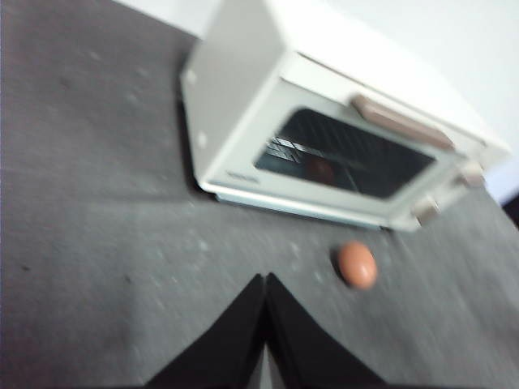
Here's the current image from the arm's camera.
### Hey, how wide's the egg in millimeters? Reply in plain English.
45 mm, roughly.

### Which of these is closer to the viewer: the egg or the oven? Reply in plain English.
the oven

